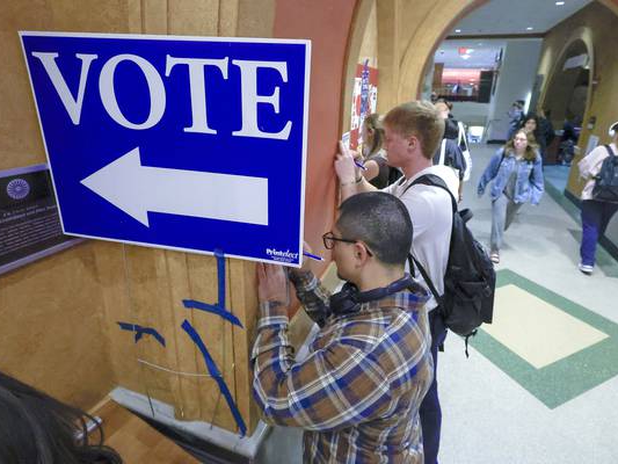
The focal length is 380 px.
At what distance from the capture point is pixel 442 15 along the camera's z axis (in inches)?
185

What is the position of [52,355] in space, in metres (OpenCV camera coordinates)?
(-0.82, 0.39, 1.23)

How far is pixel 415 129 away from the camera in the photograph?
174cm

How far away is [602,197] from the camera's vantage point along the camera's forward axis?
3.93 meters

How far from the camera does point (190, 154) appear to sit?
0.97m

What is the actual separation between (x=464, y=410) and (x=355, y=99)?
232cm

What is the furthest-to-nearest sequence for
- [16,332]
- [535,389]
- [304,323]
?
1. [535,389]
2. [304,323]
3. [16,332]

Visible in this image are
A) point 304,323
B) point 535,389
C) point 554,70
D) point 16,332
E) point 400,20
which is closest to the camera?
point 16,332

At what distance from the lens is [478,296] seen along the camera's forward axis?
174cm

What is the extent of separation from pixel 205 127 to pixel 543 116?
35.9 feet

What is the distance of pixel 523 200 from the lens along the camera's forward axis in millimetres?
4206

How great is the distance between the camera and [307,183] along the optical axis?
1.46 meters

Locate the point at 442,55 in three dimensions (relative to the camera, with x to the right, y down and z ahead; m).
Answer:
(6.48, -8.58, 18.11)

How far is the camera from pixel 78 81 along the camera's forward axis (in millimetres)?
979

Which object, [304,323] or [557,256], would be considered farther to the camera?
[557,256]

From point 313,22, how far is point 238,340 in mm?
1112

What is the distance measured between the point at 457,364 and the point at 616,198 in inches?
108

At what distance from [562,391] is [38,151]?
318 cm

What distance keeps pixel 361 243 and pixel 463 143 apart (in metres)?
4.34

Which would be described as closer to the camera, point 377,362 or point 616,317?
point 377,362

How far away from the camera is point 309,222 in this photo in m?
1.55

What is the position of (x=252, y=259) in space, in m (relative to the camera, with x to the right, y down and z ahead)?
(-0.15, 0.07, 1.04)

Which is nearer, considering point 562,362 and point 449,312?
point 449,312
